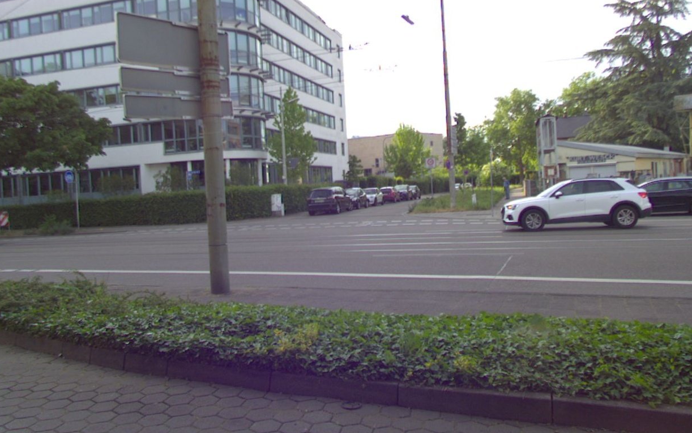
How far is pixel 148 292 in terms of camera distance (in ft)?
33.5

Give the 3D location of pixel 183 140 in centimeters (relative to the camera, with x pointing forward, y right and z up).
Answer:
(4097, -1191, 542)

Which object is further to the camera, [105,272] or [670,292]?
[105,272]

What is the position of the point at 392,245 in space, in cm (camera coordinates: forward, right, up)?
(1627, 131, -81)

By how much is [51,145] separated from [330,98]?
1673 inches

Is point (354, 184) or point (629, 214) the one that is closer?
point (629, 214)

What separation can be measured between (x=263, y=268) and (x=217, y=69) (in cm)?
508

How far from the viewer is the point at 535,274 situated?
10.5 metres

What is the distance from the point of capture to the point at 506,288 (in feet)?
30.9

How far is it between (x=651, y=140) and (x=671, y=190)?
61.4m

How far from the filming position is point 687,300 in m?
7.42

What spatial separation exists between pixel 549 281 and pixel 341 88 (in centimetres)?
6610

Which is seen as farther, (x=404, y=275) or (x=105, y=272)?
(x=105, y=272)

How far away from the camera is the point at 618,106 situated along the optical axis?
222 ft

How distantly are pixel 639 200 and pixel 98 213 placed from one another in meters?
28.9

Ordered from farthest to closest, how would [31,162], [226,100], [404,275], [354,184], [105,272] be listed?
[354,184], [31,162], [105,272], [404,275], [226,100]

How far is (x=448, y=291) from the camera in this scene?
9.54 m

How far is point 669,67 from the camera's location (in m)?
73.5

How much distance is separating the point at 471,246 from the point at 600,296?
700cm

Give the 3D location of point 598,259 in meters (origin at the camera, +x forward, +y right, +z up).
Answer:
(11.65, 5.11, -0.85)

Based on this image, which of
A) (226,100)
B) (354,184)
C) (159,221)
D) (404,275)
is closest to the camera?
(226,100)

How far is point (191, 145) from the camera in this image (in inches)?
1711

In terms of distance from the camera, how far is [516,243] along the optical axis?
14897 millimetres
